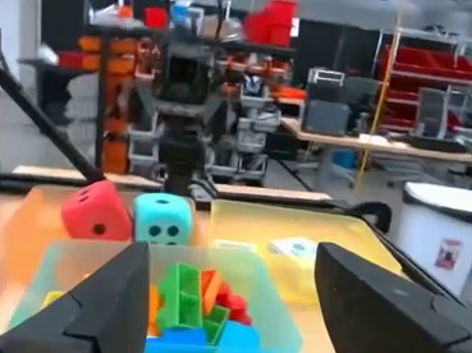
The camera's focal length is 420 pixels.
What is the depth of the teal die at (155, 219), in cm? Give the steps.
Physical size ≈ 7.9 cm
Edge pixels: (134, 219), (192, 219)
Size in the image = 192 − 134 = 58 px
Distance = focal length × physical size / size in the image = 420 × 7.9 / 58 = 57.2 cm
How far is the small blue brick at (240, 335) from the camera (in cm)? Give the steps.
Physical size ≈ 3.9 cm
Edge pixels: (221, 335), (259, 335)
Size in the image = 259 − 221 = 38 px
Distance = focal length × physical size / size in the image = 420 × 3.9 / 38 = 43.1 cm
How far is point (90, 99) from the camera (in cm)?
278.9
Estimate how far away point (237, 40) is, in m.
2.253
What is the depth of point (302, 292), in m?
0.538
